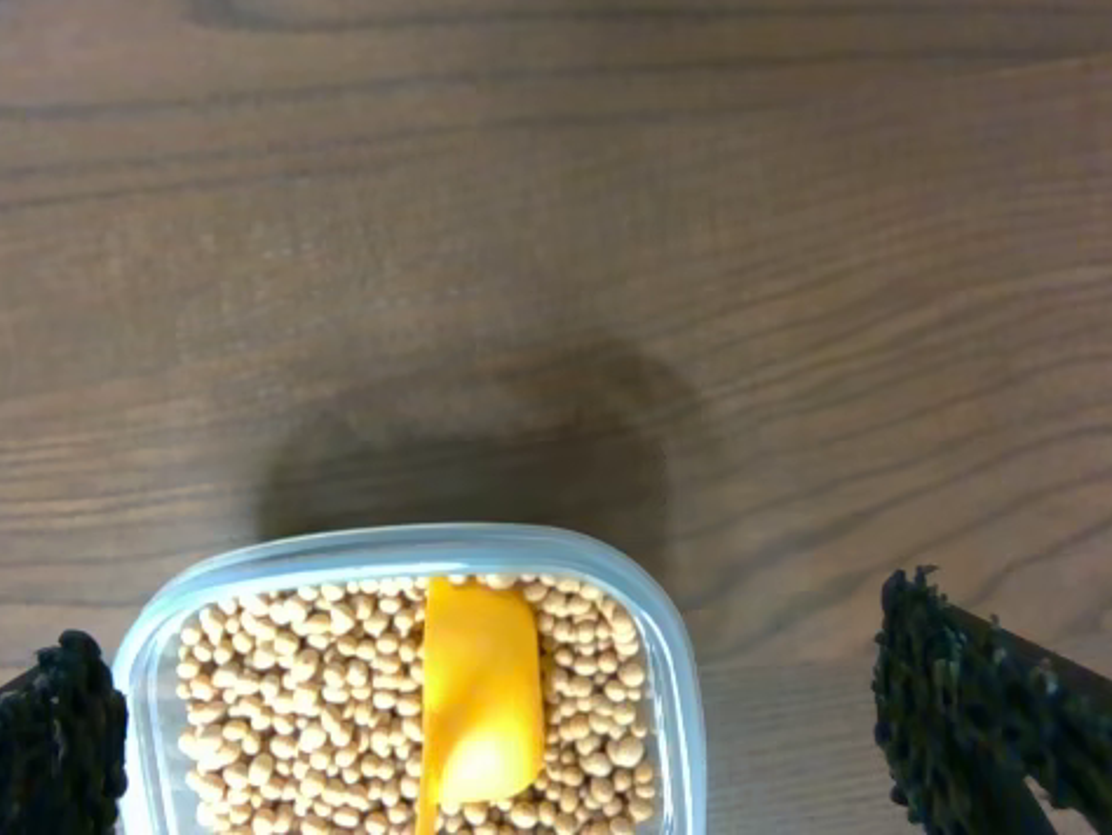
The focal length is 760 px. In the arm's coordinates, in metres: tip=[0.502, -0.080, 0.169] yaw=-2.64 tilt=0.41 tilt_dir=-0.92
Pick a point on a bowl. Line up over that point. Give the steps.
Bowl: pixel (421, 550)
Going straight down, the gripper lands at: (497, 528)
Gap right in the image ≈ -0.021 m
Gap up in the image ≈ -0.007 m
Image right, in the arm's axes = (cos(yaw), sin(yaw)) = (cos(-2.64), sin(-2.64)) = (-0.877, -0.481)
Image up, in the arm's axes = (-sin(yaw), cos(yaw)) = (0.481, -0.877)
Move = gap right * image right + gap up * image up = -0.021 * (-0.877, -0.481) + (-0.007) * (0.481, -0.877) = (0.015, 0.016) m
Goal = tip + move = (0.502, -0.080) + (0.015, 0.016) = (0.517, -0.064) m
Length of the move = sqrt(0.015^2 + 0.016^2) = 0.022 m
Lined up to begin with (within 0.02 m)? 0.022 >= 0.02, so no
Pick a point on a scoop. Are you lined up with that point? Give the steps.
Scoop: pixel (484, 697)
Going straight down, the gripper lands at: (497, 528)
Gap right in the image ≈ -0.003 m
Gap up in the image ≈ -0.046 m
Image right, in the arm's axes = (cos(yaw), sin(yaw)) = (cos(-2.64), sin(-2.64)) = (-0.877, -0.481)
Image up, in the arm's axes = (-sin(yaw), cos(yaw)) = (0.481, -0.877)
Move = gap right * image right + gap up * image up = -0.003 * (-0.877, -0.481) + (-0.046) * (0.481, -0.877) = (-0.019, 0.042) m
Goal = tip + move = (0.502, -0.080) + (-0.019, 0.042) = (0.483, -0.038) m
Length of the move = sqrt((-0.019)^2 + 0.042^2) = 0.046 m
Lined up (within 0.02 m)? 0.046 >= 0.02, so no
